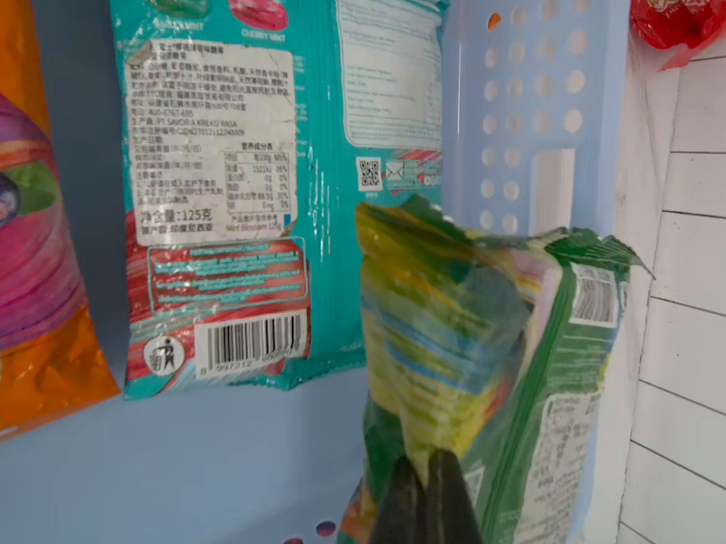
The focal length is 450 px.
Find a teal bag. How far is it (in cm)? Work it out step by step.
Pixel: (278, 5)
Edge pixels: (125, 106), (441, 81)
Span in pixels = sqrt((441 - 125)^2 + (106 - 81)^2) = 317 px
Actual span ≈ 11.9 cm
Distance = focal length * actual span / span in pixels = 450 * 11.9 / 317 = 16.9 cm
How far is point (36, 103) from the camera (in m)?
0.12
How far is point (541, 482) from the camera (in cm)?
11.5
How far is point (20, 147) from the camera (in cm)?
11.1
